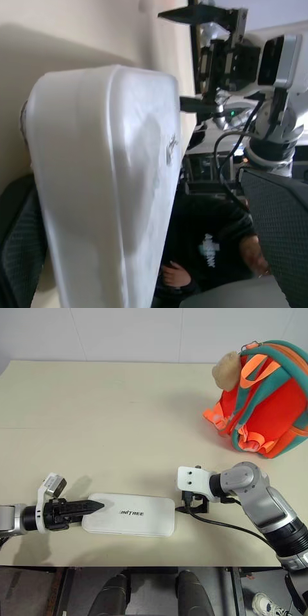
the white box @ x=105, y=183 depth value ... 2.6 inches
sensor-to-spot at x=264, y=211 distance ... 3.4 inches
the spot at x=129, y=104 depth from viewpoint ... 2.7 inches
